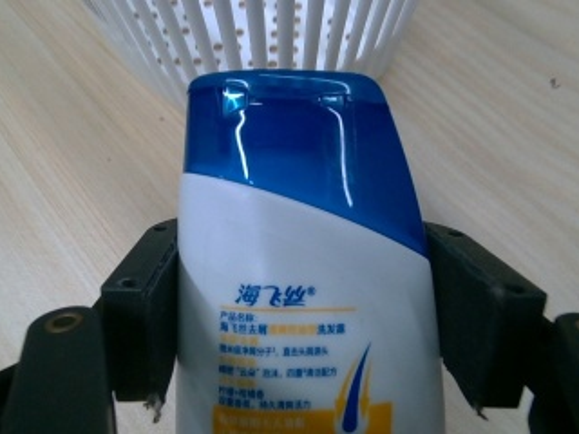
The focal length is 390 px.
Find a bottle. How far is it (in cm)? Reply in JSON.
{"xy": [310, 349], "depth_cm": 7.1}
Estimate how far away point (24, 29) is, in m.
0.194
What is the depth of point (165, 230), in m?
0.092
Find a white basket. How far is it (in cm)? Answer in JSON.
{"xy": [183, 40], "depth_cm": 11.4}
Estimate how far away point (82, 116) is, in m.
0.175
